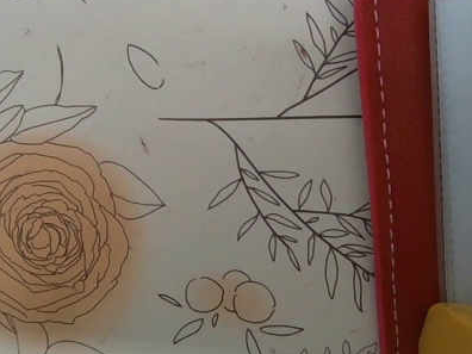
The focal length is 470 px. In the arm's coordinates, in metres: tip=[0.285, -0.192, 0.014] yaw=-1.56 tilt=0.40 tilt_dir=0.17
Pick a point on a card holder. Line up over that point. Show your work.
Card holder: pixel (398, 168)
Where the gripper would land: (196, 315)
Gap right in the image ~ 0.040 m
Gap up in the image ~ 0.032 m
Image right, in the arm's axes = (cos(yaw), sin(yaw)) = (cos(-1.56), sin(-1.56)) = (0.011, -1.000)
Image up, in the arm's axes = (-sin(yaw), cos(yaw)) = (1.000, 0.011)
Move = gap right * image right + gap up * image up = 0.040 * (0.011, -1.000) + 0.032 * (1.000, 0.011) = (0.032, -0.040) m
New position = tip + move = (0.285, -0.192) + (0.032, -0.040) = (0.317, -0.232) m
Length of the move = sqrt(0.032**2 + (-0.040)**2) = 0.051 m
Lined up before moving (within 0.02 m)? 0.051 >= 0.02, so no
